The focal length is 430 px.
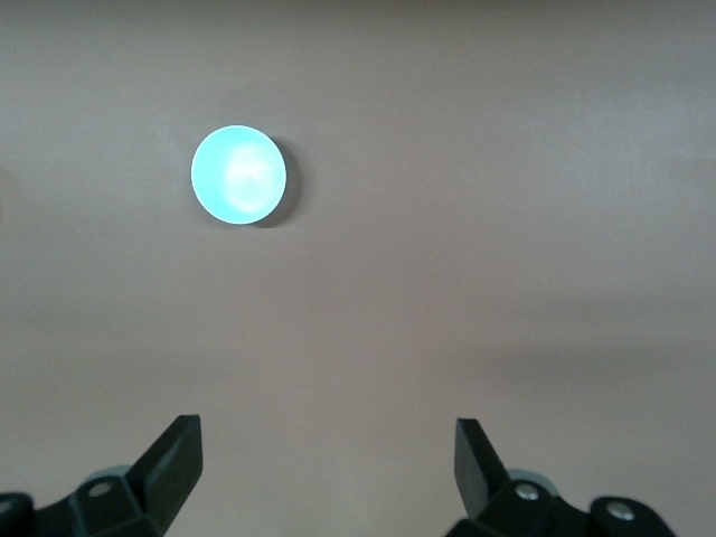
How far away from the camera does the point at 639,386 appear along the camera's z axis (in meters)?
0.586

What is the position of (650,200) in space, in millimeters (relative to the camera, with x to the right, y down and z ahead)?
(373, -89, 552)

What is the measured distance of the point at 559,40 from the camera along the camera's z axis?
20.97 inches

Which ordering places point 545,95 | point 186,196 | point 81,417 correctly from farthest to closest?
point 81,417 > point 186,196 > point 545,95

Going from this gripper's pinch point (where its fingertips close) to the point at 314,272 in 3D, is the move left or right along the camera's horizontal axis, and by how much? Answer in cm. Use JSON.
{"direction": "left", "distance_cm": 5.2}

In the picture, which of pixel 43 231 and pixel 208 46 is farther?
pixel 43 231

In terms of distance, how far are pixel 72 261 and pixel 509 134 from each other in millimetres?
624

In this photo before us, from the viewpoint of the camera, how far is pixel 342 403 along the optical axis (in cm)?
61.5

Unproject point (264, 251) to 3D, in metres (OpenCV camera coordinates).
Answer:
(-0.131, -0.026, 0.592)

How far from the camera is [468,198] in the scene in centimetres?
56.6

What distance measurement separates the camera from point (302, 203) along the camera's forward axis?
58.0 cm

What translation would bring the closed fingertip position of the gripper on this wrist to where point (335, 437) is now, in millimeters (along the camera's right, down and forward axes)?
(-26, 182, 459)

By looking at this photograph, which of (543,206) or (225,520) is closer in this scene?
(543,206)

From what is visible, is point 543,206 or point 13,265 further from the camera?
point 13,265

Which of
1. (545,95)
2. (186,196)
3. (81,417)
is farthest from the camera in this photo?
(81,417)

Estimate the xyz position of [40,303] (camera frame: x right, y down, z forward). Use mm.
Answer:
(-464, 49, 621)

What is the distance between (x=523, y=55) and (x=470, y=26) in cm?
7.5

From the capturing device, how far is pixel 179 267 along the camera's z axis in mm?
602

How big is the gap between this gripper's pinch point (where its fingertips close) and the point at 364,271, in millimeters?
428

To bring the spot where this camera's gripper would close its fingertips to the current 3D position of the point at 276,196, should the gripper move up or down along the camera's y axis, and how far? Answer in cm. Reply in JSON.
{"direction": "up", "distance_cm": 15.5}

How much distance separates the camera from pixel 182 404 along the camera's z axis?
63.0cm

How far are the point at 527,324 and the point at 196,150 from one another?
50.4 cm

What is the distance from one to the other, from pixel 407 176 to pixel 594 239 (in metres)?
0.258

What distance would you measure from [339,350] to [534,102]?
0.414 meters

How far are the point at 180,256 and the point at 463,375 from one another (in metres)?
0.426

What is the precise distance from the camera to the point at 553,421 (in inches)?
23.62

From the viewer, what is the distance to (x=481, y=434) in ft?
0.439
